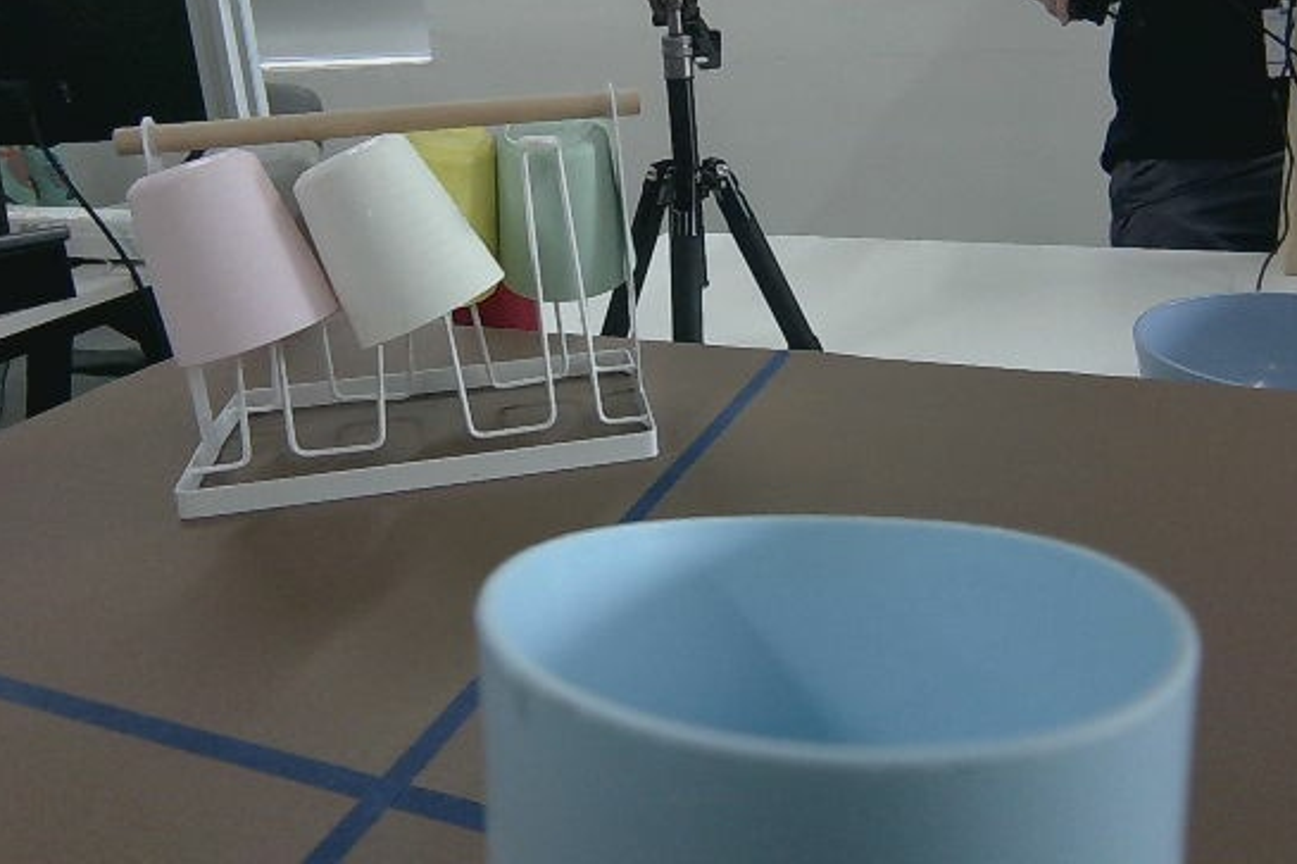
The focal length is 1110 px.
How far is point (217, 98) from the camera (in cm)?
75.2
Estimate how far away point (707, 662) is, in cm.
16.7
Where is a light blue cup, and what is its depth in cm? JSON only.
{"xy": [786, 686], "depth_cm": 16.9}
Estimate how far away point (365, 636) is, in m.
0.414
